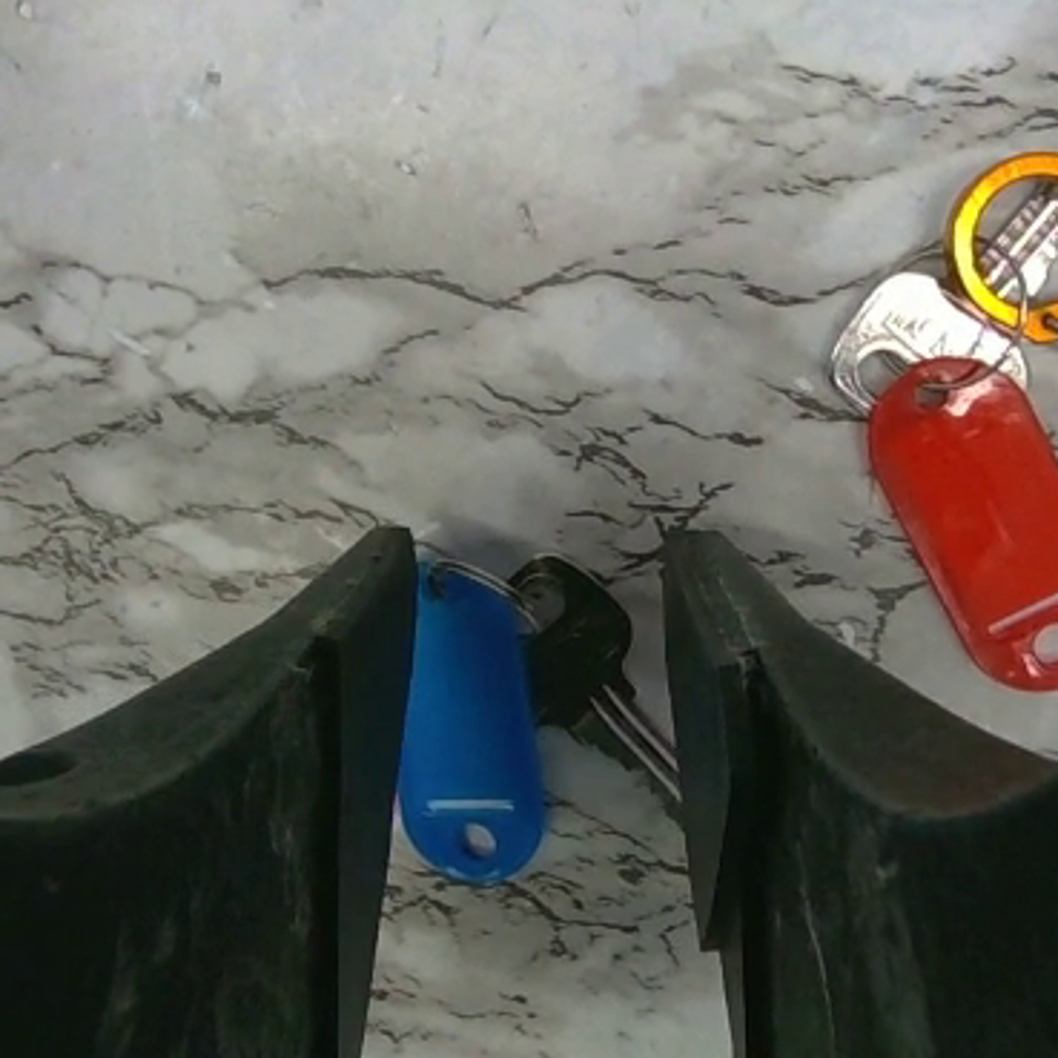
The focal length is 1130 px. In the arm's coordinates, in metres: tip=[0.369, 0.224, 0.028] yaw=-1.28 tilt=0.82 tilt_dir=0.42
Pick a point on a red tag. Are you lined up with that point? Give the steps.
Red tag: at (964, 460)
Where the gripper would land if lowered vertically: (551, 533)
Gap right in the image ≈ 0.055 m
Gap up in the image ≈ 0.011 m
Image right, in the arm's axes = (cos(yaw), sin(yaw)) = (cos(-1.28), sin(-1.28)) = (0.287, -0.958)
Image up, in the arm's axes = (-sin(yaw), cos(yaw)) = (0.958, 0.287)
Move = gap right · image right + gap up · image up = 0.055 · (0.287, -0.958) + 0.011 · (0.958, 0.287) = (0.026, -0.050) m
Goal = tip + move = (0.369, 0.224) + (0.026, -0.050) = (0.395, 0.174) m
Length of the move = √(0.026² + (-0.050)²) = 0.056 m
Lined up (within 0.02 m)? 0.056 ≥ 0.02, so no
